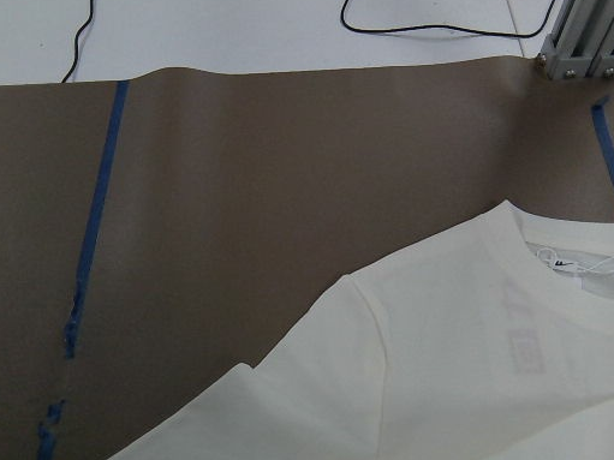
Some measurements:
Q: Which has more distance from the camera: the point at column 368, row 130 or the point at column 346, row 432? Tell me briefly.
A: The more distant is the point at column 368, row 130.
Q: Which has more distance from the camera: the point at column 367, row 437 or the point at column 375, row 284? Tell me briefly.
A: The more distant is the point at column 375, row 284.
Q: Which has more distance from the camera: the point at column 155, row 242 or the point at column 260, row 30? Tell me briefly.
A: The more distant is the point at column 260, row 30.
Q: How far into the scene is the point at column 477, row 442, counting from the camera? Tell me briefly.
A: Approximately 32.3 cm.
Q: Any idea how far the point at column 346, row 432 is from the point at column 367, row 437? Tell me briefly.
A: About 1.3 cm.
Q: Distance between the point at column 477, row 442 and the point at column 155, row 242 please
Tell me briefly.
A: Close to 25.9 cm.
